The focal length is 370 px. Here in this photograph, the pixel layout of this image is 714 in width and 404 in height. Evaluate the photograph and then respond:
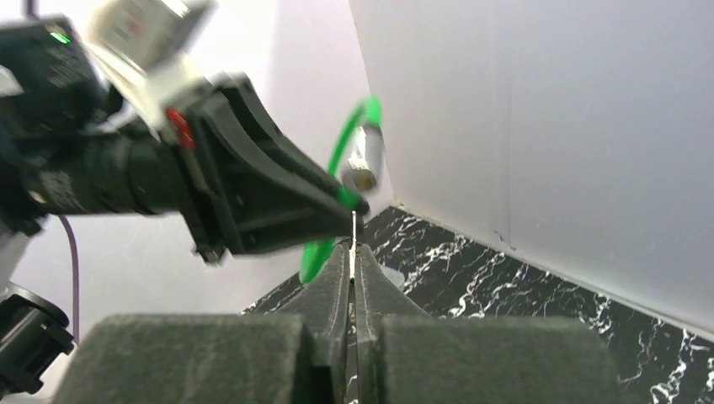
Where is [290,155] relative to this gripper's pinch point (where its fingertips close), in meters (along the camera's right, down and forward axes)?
(-0.035, -0.050, 0.083)

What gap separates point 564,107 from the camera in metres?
0.590

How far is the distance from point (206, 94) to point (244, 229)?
81 millimetres

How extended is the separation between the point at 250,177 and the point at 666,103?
1.847ft

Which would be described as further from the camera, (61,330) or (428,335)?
(61,330)

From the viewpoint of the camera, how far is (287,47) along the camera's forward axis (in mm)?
797

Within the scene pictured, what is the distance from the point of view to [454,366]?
1.22 inches

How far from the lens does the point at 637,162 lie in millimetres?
549

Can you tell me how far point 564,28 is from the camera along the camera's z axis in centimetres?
52.9

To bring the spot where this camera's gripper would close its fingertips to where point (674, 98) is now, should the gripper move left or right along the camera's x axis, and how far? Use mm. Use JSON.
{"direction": "right", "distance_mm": 425}

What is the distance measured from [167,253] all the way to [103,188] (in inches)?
24.77

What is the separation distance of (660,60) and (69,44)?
619 mm

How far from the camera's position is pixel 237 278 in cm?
90.0

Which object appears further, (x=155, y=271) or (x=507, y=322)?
(x=155, y=271)

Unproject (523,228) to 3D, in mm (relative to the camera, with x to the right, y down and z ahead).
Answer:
(360, 49, 790)

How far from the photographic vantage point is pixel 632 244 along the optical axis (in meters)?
0.620

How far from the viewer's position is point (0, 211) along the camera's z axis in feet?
0.726

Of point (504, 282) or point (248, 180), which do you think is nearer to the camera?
point (248, 180)

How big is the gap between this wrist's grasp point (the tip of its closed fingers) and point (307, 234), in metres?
0.093

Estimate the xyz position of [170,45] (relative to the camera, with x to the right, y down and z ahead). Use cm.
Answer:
(-8.9, -7.6, 17.2)

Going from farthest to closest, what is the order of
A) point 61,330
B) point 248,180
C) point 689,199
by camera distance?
point 689,199 > point 61,330 > point 248,180

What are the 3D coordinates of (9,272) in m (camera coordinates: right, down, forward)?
(-0.299, 0.057, 0.311)

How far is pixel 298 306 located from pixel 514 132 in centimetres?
69.5

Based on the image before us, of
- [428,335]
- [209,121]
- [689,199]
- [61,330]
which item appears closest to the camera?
[428,335]

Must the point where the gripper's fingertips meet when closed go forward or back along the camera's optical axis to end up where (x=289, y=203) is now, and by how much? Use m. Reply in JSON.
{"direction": "forward", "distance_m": 0.075}

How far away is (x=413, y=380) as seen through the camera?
0.031m

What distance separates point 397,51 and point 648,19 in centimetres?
46.2
